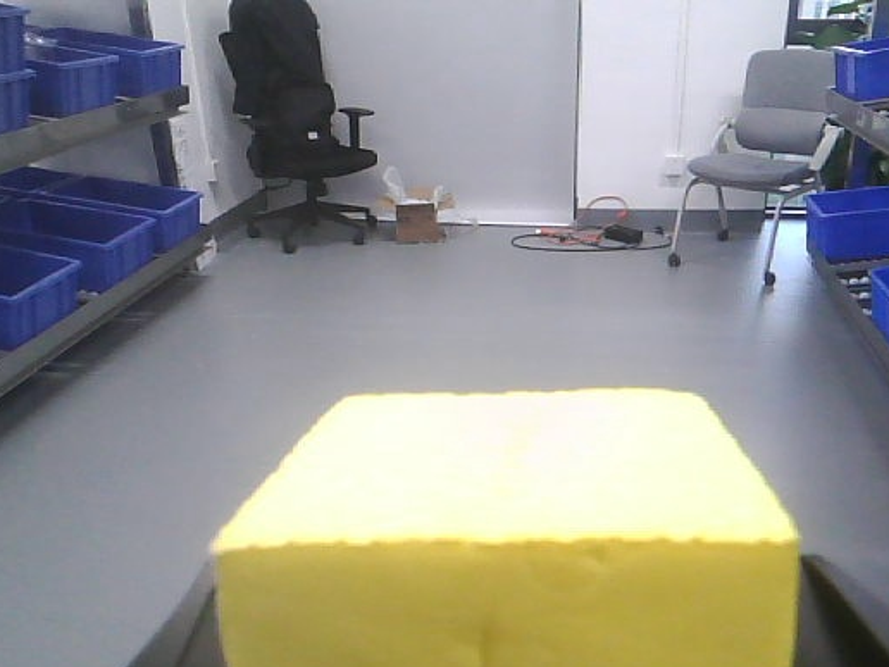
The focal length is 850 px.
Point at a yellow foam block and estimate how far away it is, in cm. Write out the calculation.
Location: (509, 604)
Endpoints: (219, 607), (796, 607)
Apparent size = 796 - 219 = 577 px
Actual size: about 5.2 cm
Depth = focal length * actual size / apparent size = 850 * 5.2 / 577 = 7.7 cm
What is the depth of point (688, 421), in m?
0.101
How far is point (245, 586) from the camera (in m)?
0.075
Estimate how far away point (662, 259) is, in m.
3.646
